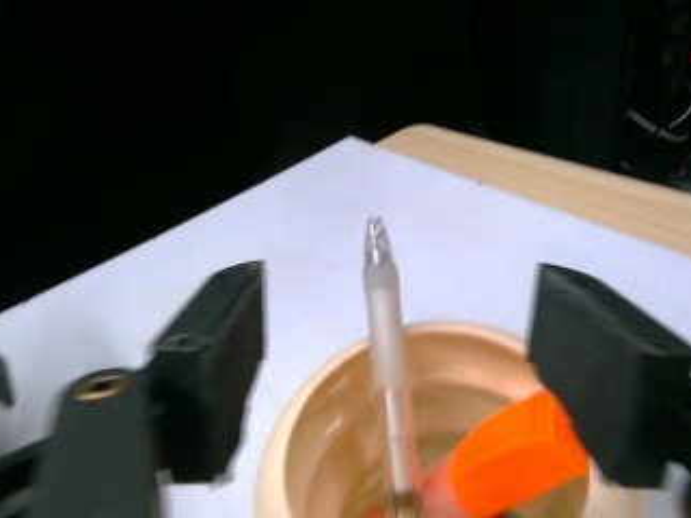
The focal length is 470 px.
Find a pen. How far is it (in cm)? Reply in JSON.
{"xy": [381, 275], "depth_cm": 14.8}
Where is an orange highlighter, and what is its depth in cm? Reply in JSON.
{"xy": [519, 456], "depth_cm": 11.8}
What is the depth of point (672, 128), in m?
1.28
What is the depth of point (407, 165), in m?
0.47
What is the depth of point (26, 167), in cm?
84.1
